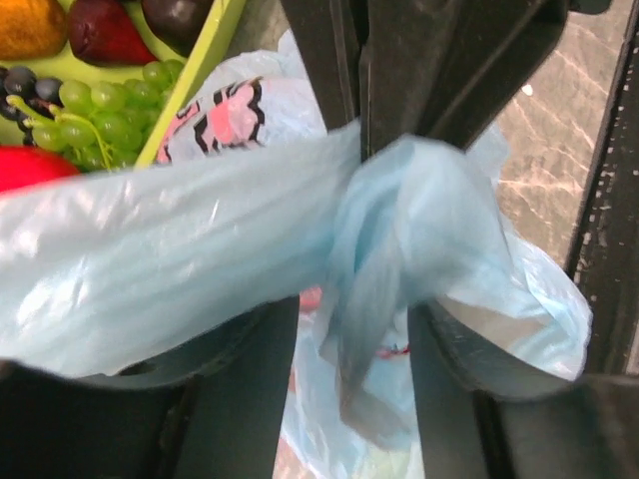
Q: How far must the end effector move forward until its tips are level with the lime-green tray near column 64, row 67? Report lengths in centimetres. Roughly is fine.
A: Around 24cm forward.
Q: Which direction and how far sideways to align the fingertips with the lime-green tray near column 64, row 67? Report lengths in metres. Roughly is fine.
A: About 0.24m left.
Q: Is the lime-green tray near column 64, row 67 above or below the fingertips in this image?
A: The lime-green tray near column 64, row 67 appears above the fingertips in the image.
